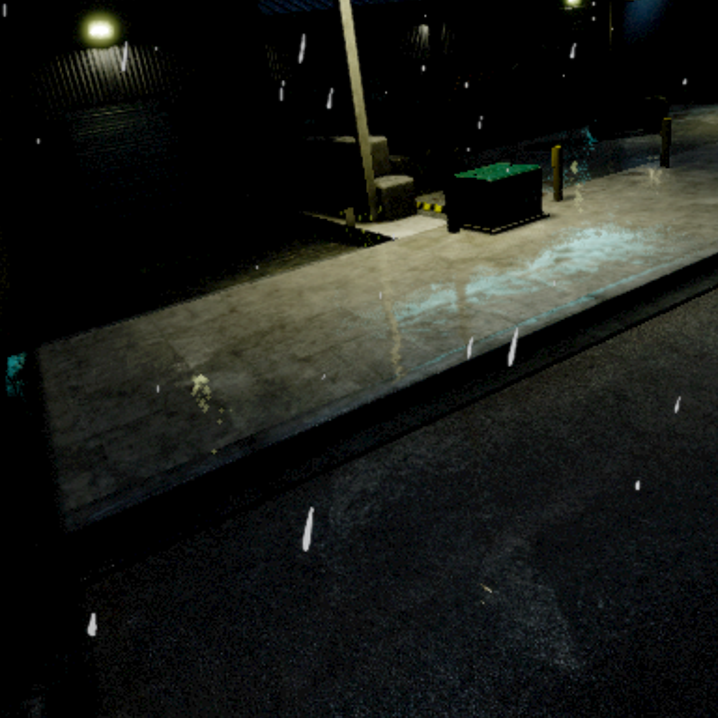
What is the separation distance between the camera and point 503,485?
5.41 metres

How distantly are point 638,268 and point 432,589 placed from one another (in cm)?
639

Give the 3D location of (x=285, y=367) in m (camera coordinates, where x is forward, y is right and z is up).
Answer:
(7.58, -0.93, -0.08)

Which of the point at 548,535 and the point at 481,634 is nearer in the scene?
the point at 481,634

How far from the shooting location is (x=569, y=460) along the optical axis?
556 centimetres

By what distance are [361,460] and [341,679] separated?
2.28 m

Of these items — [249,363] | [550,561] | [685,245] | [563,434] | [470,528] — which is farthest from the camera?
[685,245]

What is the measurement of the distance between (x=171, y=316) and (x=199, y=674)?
6.76 m

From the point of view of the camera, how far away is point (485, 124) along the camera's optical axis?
915 inches

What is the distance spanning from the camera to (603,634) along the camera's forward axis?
4.01 meters

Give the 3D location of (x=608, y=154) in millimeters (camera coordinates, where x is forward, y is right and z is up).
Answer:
(18297, 7842, 6470)

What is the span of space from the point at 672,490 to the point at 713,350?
8.81 ft

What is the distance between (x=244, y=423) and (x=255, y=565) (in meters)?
1.83

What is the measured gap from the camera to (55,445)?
21.9ft

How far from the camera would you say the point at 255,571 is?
4.94m

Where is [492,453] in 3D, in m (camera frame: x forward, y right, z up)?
(5.83, 1.27, -0.88)

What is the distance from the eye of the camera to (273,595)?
185 inches

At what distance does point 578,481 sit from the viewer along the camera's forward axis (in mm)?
5303

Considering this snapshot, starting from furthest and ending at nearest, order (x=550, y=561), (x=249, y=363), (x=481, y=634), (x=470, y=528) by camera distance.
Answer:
(x=249, y=363), (x=470, y=528), (x=550, y=561), (x=481, y=634)

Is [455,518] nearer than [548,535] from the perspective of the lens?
No

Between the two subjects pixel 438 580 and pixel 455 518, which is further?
pixel 455 518

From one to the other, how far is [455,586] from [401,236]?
9.92 meters

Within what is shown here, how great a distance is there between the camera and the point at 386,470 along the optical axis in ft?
19.2
